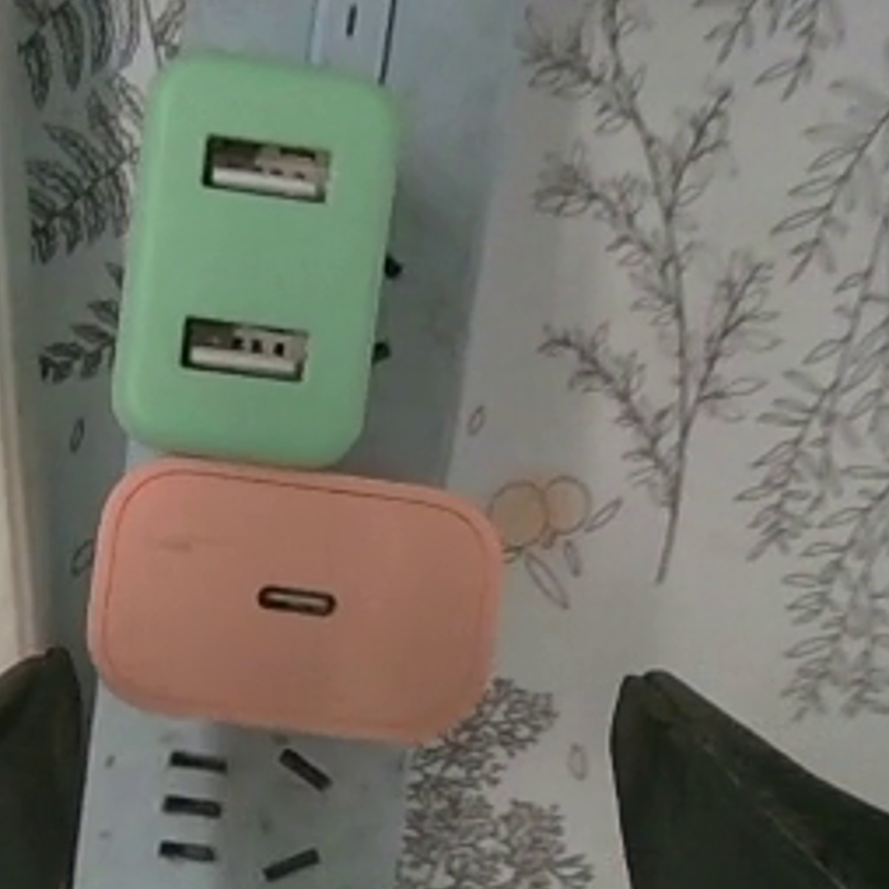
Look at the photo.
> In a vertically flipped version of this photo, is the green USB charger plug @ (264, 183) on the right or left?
left
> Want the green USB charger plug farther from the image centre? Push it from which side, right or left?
right
